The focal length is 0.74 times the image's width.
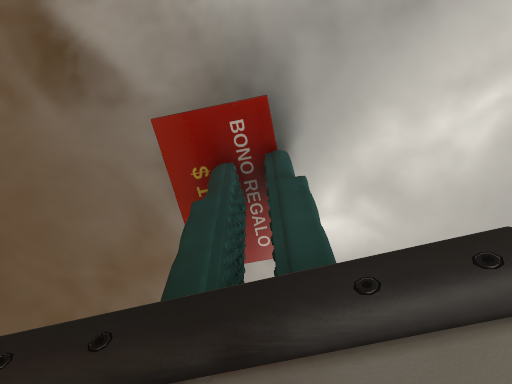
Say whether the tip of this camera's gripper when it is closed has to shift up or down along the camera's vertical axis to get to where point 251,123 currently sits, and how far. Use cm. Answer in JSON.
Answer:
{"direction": "up", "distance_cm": 2.5}

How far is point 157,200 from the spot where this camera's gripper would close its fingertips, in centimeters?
5.0

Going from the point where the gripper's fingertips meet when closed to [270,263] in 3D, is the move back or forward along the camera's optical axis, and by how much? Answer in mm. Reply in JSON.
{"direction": "forward", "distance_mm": 22}

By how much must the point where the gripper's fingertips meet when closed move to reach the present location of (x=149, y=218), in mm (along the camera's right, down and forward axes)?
(-54, 19, 10)

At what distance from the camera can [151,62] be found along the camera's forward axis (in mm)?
164

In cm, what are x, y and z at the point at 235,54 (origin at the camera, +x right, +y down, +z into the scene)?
(-0.9, -5.9, 16.3)

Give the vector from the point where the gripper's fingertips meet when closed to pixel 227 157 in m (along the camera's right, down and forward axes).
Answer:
(-0.013, -0.010, -0.005)

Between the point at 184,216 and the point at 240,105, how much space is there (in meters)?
0.06

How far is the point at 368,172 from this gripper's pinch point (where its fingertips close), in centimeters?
5.6

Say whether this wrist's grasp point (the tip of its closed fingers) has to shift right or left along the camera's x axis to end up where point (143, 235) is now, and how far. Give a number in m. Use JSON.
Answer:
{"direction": "left", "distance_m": 0.058}

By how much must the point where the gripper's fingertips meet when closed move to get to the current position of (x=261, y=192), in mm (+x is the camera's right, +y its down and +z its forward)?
(3, 6, 3)

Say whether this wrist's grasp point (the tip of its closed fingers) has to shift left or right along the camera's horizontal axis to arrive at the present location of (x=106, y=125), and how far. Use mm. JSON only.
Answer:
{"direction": "left", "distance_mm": 68}

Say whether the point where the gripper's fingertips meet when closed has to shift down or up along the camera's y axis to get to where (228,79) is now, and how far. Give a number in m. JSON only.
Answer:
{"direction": "up", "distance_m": 0.043}

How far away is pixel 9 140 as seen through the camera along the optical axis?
0.18 meters

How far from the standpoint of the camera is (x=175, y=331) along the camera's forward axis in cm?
6.9

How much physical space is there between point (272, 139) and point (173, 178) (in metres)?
0.05

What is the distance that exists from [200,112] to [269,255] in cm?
8.3

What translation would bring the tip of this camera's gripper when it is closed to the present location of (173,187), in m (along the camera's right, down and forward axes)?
(-0.040, 0.004, 0.001)

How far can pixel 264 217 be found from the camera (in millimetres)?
194

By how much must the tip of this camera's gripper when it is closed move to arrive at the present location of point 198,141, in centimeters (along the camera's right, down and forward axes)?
(-2.6, -1.8, -0.8)
